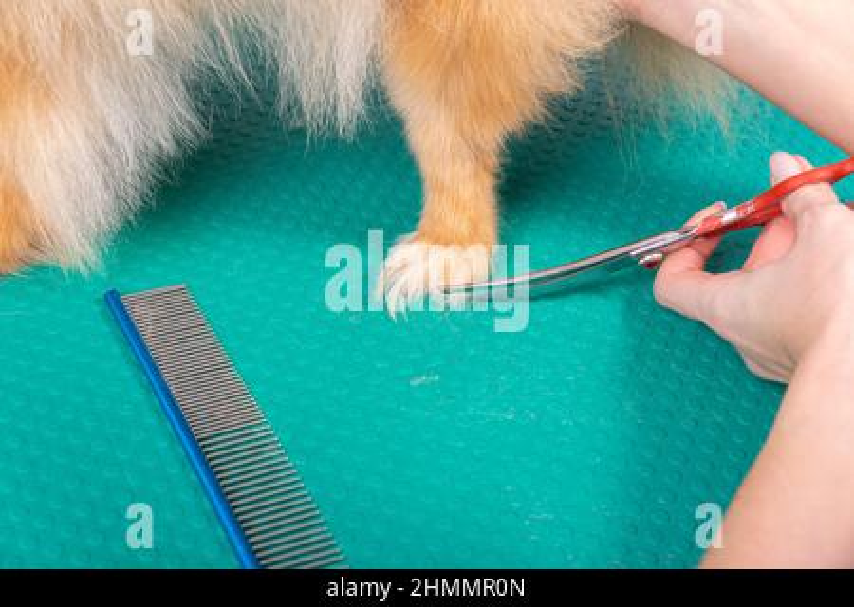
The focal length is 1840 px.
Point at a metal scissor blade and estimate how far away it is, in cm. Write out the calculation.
Position in the image: (577, 268)
Opposite edges: (446, 294), (693, 236)
Apparent size = √((693 − 446)² + (294 − 236)²) = 254 px
Physical size ≈ 13.5 cm
Distance from the camera = focal length × physical size / apparent size = 1840 × 13.5 / 254 = 97.8 cm
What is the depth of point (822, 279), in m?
0.849
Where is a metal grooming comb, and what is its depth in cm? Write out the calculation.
Position in the image: (224, 433)
Opposite edges: (141, 293), (304, 568)
Apparent size = √((304 − 141)² + (568 − 293)²) = 320 px
Physical size ≈ 16.0 cm
Distance from the camera = focal length × physical size / apparent size = 1840 × 16.0 / 320 = 92.0 cm
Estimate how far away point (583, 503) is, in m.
0.893
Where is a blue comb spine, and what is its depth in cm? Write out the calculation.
Position in the image: (183, 431)
Opposite edges: (111, 291), (253, 568)
Apparent size = √((253 − 111)² + (568 − 291)²) = 311 px
Physical size ≈ 15.1 cm
Distance from the camera = focal length × physical size / apparent size = 1840 × 15.1 / 311 = 89.3 cm
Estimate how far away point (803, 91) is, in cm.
95.5
